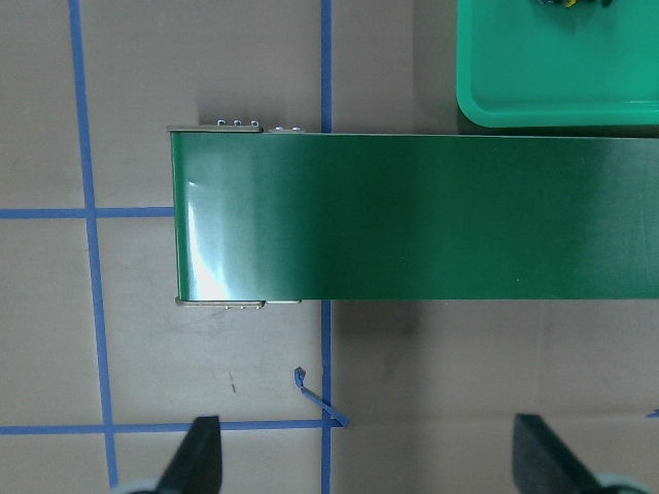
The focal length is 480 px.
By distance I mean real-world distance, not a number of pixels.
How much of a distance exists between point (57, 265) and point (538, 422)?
49.2 centimetres

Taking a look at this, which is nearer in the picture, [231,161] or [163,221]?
[231,161]

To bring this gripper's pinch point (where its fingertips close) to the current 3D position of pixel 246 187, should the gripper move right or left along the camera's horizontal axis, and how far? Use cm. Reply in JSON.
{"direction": "left", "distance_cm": 8.8}

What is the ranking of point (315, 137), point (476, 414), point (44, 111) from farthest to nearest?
point (476, 414) → point (44, 111) → point (315, 137)

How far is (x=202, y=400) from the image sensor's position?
0.523 metres

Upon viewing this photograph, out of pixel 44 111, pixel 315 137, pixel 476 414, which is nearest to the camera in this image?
pixel 315 137

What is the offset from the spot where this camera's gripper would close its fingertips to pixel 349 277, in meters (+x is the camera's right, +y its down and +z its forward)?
(0.002, -0.030, 0.272)

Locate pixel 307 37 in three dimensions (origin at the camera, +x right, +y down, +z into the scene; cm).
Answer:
(-2.6, -20.5, 46.6)

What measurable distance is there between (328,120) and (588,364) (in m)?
0.398

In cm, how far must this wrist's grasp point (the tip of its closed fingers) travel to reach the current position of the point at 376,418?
40.2

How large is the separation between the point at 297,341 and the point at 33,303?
277mm

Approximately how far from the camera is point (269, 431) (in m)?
0.533

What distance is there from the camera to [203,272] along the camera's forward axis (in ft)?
1.397

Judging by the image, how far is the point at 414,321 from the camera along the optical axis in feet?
1.708

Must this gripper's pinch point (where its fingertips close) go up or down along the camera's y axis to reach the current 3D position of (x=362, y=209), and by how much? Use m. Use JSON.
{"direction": "up", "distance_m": 0.091}

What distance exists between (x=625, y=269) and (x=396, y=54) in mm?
301

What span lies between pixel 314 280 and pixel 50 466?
37.9cm

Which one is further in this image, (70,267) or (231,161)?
(70,267)

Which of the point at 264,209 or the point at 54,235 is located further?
the point at 54,235

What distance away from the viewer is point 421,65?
47.6 centimetres

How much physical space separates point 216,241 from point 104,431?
27.5 centimetres

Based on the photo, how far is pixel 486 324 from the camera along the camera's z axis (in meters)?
0.526

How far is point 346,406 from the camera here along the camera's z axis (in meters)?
0.533

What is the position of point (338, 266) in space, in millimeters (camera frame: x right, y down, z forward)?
(4, 18, 430)

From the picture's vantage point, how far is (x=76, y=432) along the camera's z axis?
1.710 feet

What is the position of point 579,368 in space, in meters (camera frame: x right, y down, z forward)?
(0.279, 0.139, 0.540)

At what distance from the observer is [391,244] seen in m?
0.430
